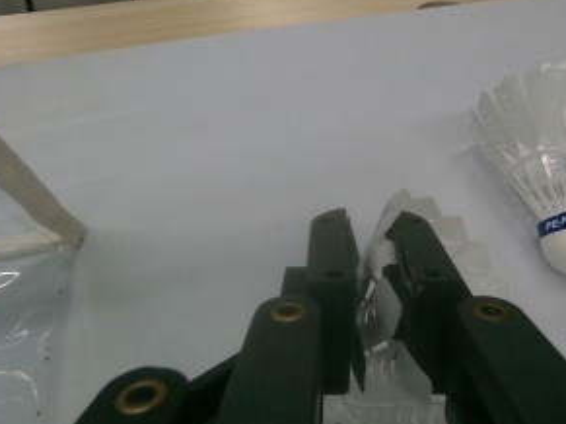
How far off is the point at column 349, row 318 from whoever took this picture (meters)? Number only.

0.078

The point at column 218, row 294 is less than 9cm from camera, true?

No

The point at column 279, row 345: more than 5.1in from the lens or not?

No

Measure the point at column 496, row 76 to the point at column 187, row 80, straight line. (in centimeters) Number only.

18.2

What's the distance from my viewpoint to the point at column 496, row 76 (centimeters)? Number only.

24.0

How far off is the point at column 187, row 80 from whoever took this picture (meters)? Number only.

0.249

